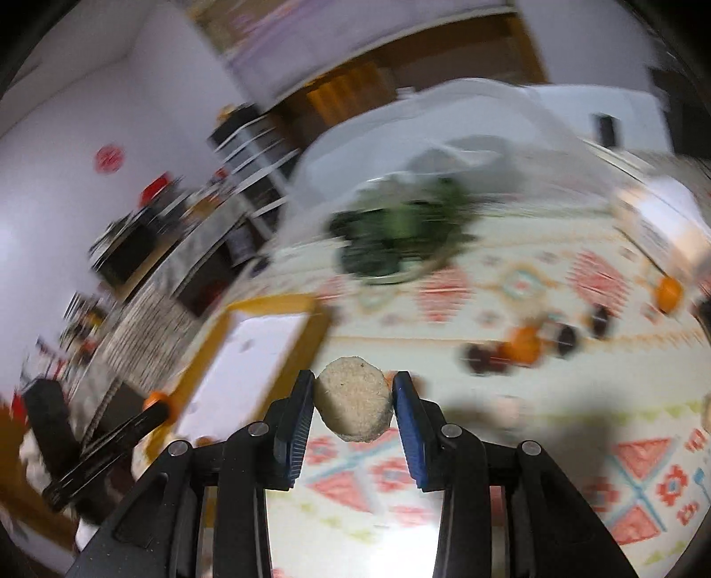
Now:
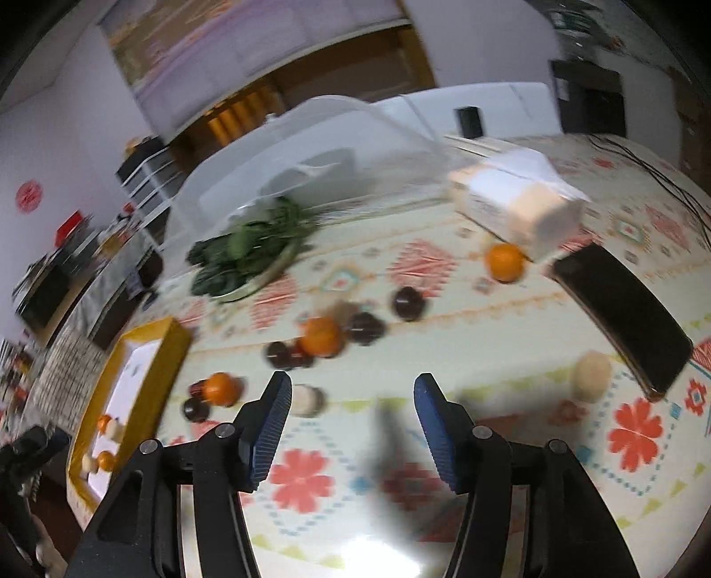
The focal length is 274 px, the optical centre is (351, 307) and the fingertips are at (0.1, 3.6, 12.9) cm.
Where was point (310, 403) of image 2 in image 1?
[515, 415]
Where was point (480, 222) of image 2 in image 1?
[641, 246]
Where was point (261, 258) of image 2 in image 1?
[432, 242]
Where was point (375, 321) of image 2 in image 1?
[572, 335]
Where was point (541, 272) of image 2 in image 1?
[688, 310]
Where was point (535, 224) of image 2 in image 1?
[693, 265]
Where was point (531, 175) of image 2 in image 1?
[686, 213]
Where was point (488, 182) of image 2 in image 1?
[655, 210]
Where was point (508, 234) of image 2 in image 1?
[667, 267]
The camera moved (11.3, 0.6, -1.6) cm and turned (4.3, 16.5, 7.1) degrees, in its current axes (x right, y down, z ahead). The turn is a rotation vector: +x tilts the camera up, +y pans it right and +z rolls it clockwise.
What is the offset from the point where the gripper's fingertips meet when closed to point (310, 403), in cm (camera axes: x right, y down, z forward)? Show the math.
Same point in image 1: (515, 415)
Lens distortion: too large to triangulate
Depth by eye ≈ 19.9 cm
Right of the camera ≈ -3.1 cm
Down from the camera ≈ 7.4 cm
From the fingertips = (right, down, depth) - fingertips = (-3.1, 7.4, 19.9) - (0.1, 3.6, 12.9) = (-3.2, 3.8, 7.0) cm
Would closing now pinch that exact spot? no
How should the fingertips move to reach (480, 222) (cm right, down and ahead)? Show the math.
Same point in image 1: (641, 246)
Lens distortion: too large to triangulate
Depth by eye ≈ 27.1 cm
Right of the camera ≈ 14.4 cm
Down from the camera ≈ -9.5 cm
From the fingertips = (right, down, depth) - fingertips = (14.4, -9.5, 27.1) - (0.1, 3.6, 12.9) = (14.3, -13.1, 14.2) cm
Would closing now pinch that exact spot? no
